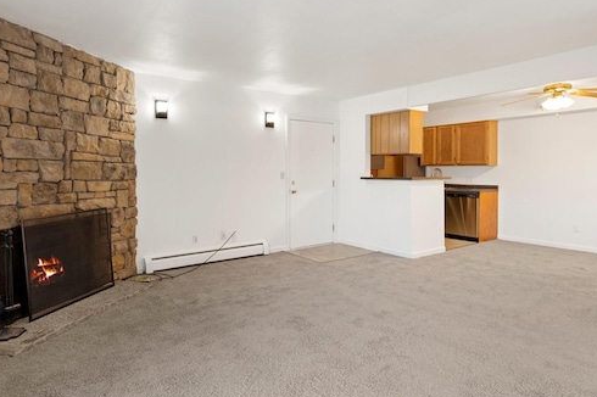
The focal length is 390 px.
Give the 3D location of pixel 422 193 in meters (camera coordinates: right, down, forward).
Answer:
(1.75, -0.09, 5.60)

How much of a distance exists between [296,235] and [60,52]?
388cm

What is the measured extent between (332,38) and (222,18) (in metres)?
1.00

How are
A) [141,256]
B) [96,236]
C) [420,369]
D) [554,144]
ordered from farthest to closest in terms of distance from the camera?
[554,144], [141,256], [96,236], [420,369]

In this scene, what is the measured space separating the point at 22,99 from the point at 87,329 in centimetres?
193

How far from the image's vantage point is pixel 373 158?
6356 millimetres

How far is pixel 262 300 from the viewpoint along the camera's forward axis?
3662 millimetres

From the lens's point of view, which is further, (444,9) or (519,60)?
(519,60)

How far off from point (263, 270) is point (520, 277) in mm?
2943

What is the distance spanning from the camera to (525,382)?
7.57 feet

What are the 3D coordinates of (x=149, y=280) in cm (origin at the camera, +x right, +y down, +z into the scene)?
(-163, 89, 417)

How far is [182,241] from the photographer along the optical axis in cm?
482

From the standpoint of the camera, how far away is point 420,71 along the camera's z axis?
4.55m

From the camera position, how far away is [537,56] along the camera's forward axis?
13.2 ft

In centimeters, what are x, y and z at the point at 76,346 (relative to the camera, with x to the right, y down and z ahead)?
(-155, 102, 264)

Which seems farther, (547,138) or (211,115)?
(547,138)

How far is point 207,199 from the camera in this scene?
5021mm

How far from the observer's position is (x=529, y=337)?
291cm

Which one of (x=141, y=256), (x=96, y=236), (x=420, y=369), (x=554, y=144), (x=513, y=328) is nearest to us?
(x=420, y=369)

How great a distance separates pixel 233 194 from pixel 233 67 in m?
1.74

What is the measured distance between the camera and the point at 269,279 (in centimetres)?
436

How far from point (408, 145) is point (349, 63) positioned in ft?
6.47

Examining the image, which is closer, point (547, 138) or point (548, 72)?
point (548, 72)
